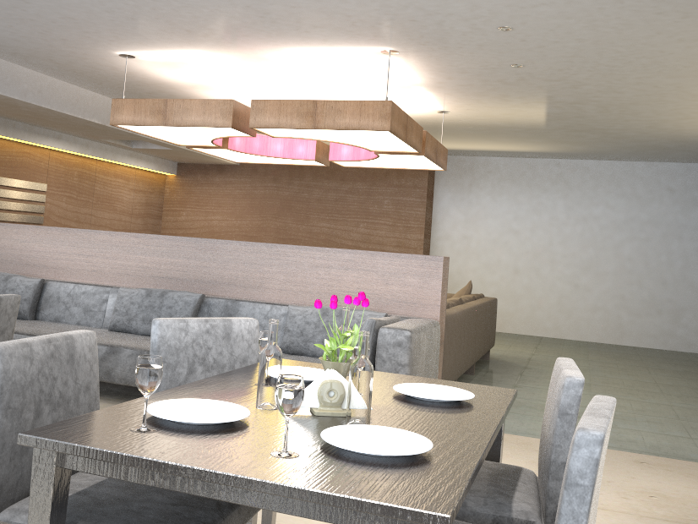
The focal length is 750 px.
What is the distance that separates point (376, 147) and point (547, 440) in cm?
484

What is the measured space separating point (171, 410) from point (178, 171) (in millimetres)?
10596

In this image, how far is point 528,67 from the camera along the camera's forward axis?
5.67m

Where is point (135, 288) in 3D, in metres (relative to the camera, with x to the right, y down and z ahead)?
(-1.44, 0.18, 5.02)

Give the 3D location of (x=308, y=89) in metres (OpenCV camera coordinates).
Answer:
(-0.39, -1.65, 7.01)

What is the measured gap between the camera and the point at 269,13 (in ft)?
15.5

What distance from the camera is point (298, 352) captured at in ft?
15.0

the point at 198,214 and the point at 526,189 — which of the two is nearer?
the point at 526,189

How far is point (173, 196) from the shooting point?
38.8 feet

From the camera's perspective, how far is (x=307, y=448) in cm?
142

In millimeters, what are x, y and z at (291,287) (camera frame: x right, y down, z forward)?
(-375, 167, 4928)

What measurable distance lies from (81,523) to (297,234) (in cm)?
979

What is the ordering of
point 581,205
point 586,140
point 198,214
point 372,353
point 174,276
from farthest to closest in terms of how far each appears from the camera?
1. point 198,214
2. point 581,205
3. point 586,140
4. point 174,276
5. point 372,353

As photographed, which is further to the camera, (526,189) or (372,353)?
(526,189)

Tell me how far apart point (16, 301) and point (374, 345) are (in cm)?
194

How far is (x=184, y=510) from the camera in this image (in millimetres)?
1544

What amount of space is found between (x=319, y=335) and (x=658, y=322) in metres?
7.12

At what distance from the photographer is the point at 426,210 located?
35.0 feet

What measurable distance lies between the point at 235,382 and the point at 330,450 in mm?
640

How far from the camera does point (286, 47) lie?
5.56 meters

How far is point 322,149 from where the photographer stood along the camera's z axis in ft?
25.8

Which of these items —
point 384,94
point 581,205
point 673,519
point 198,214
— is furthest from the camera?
point 198,214

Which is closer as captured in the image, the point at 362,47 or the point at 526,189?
the point at 362,47
